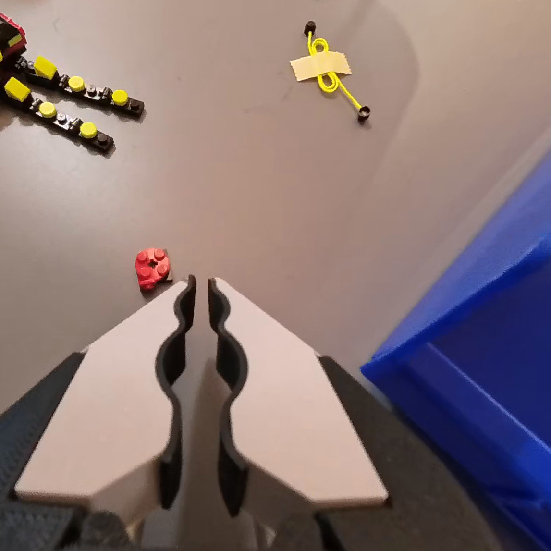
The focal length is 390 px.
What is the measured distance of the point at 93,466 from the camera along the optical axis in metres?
0.06

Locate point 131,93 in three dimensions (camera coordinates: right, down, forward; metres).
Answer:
(-0.083, -0.099, 0.214)

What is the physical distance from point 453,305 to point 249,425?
0.07 m

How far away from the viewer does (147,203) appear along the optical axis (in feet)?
0.63

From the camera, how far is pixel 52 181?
0.18 meters

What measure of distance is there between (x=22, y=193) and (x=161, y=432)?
0.17 m

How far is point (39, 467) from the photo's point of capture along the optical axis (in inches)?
2.28

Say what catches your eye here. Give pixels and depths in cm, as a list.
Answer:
- small red round brick (152, 267): 17.5 cm

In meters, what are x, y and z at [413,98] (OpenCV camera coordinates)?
(0.075, -0.101, 0.260)

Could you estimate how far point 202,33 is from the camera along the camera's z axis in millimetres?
241

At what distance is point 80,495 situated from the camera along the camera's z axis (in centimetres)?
5.5

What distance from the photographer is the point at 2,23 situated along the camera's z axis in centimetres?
18.4

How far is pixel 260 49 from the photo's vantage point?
0.811ft
